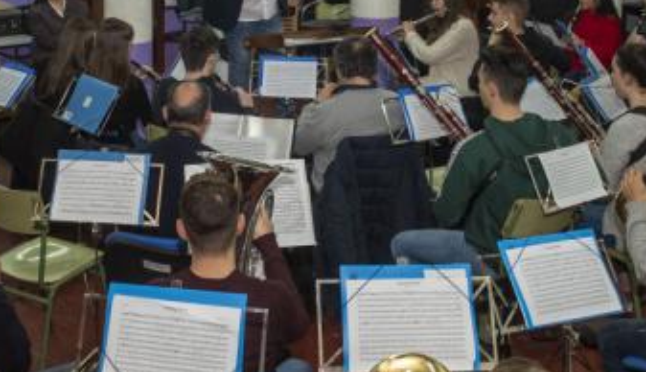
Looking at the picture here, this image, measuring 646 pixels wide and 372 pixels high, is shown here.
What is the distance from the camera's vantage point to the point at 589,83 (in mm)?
8332

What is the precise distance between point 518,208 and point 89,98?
2486 millimetres

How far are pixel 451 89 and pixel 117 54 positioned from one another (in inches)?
70.8

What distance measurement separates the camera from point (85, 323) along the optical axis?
7.07 meters

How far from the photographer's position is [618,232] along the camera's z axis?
6732 mm

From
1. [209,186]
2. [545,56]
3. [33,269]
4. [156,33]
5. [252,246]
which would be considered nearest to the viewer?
[209,186]

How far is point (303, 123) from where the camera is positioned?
7.37m

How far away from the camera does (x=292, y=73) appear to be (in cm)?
825

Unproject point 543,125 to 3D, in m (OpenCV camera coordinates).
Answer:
(0.96, -0.26, 6.40)

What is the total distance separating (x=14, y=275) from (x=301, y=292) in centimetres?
158

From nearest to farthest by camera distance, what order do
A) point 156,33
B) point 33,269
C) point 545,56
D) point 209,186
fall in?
point 209,186 → point 33,269 → point 545,56 → point 156,33

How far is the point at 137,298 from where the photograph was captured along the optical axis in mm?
4072

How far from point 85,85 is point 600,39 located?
4876 mm

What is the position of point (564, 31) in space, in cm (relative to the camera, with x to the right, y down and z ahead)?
(171, -109, 1046)

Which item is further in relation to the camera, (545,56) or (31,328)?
(545,56)

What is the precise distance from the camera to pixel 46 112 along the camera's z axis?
769cm

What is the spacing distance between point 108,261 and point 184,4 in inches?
265

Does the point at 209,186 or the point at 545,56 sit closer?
the point at 209,186

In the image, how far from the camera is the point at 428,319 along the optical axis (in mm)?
4536

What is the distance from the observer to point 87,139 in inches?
307

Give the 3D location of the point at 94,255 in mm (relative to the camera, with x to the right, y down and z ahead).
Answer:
(-1024, 314, 6620)

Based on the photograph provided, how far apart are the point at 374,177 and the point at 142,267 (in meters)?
1.66
